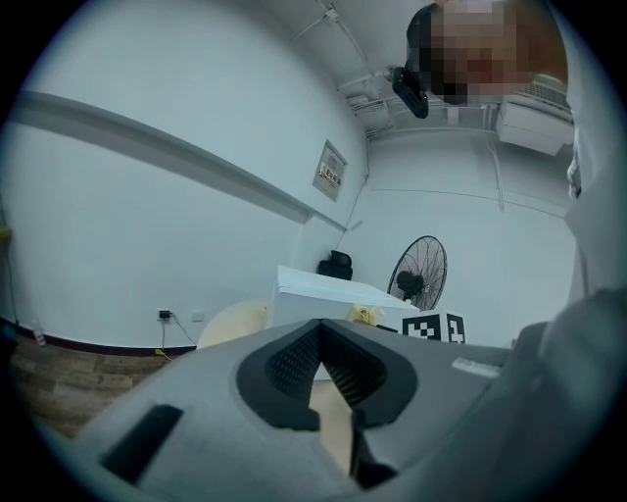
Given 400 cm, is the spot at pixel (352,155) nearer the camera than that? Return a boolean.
True
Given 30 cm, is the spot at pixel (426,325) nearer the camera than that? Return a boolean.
True
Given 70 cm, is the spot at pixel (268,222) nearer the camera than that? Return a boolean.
False
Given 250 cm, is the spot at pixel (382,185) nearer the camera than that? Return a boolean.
True
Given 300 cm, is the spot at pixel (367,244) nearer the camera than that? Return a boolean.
True
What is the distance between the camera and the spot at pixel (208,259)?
About 91.0 cm
